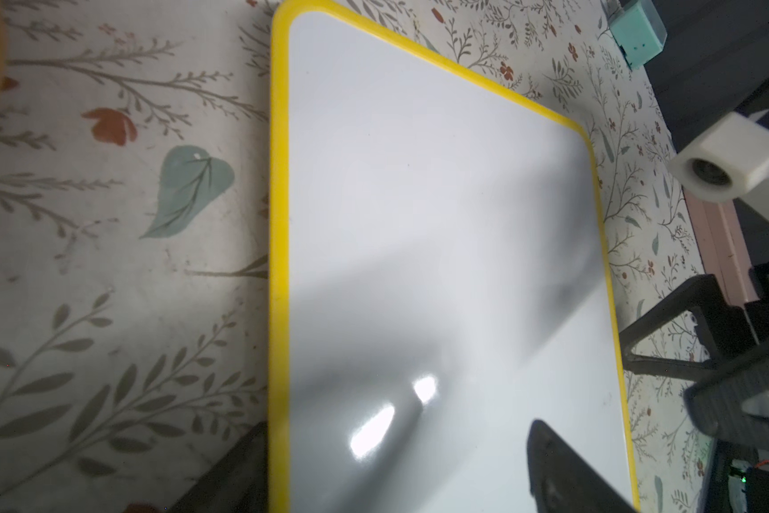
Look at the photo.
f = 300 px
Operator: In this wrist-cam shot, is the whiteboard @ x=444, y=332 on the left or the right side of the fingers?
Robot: I'd say right.
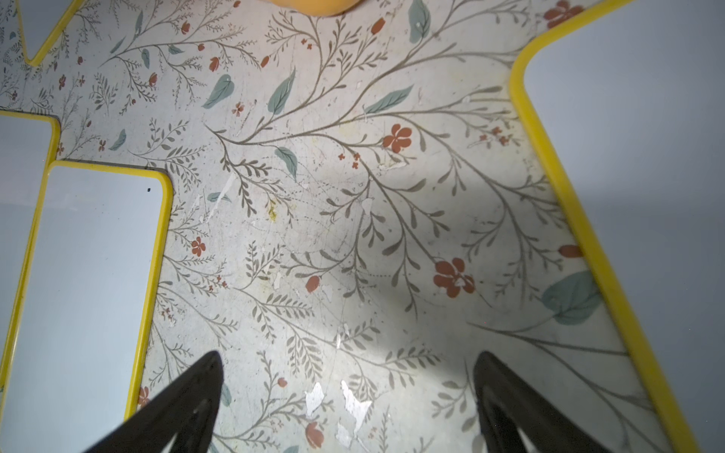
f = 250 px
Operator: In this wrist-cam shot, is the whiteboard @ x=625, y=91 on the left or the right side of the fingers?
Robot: I'd say right.
